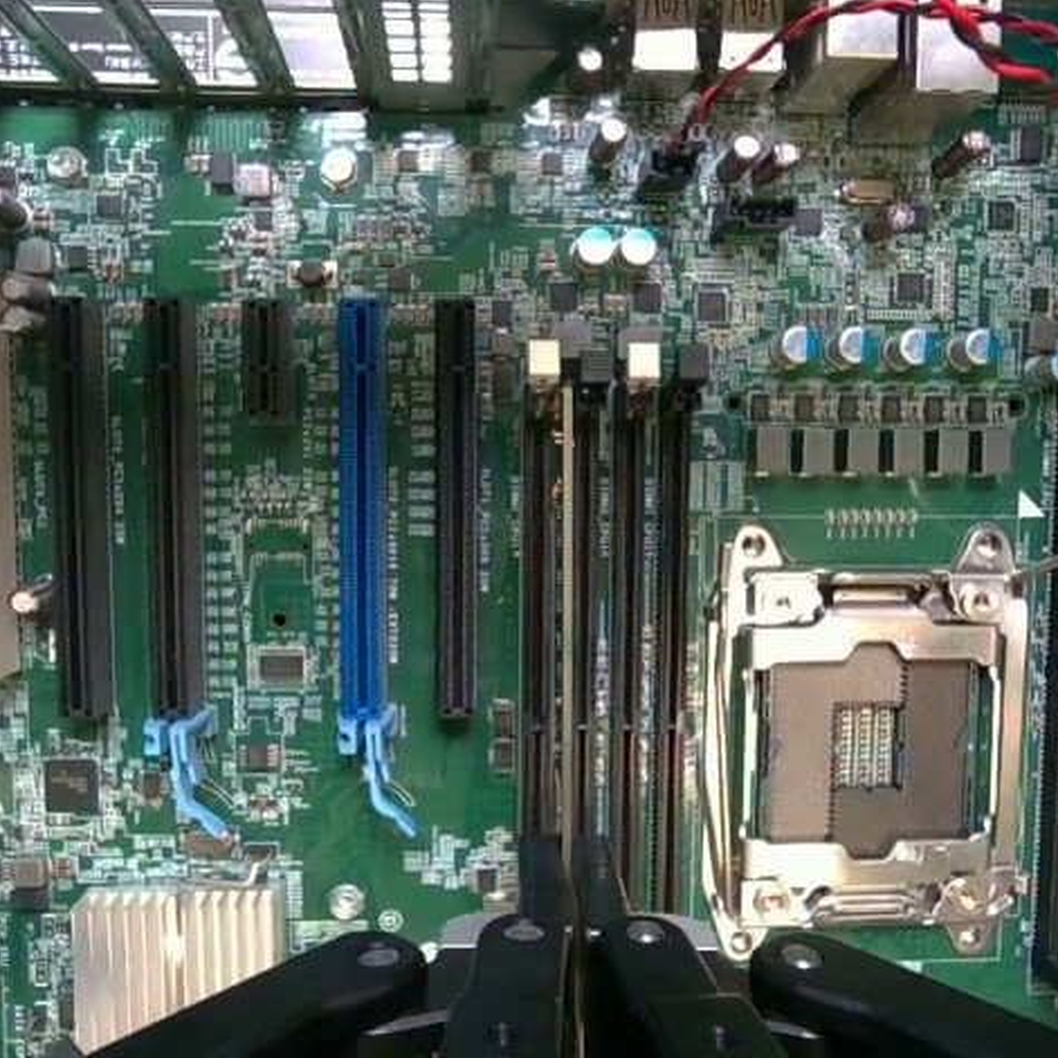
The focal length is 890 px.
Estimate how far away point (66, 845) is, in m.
0.20
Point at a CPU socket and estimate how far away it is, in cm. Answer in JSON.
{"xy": [863, 753], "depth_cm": 20.7}
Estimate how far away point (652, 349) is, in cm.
18.1
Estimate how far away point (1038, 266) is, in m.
0.20
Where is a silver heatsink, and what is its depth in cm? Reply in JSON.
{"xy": [153, 951], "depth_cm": 19.7}
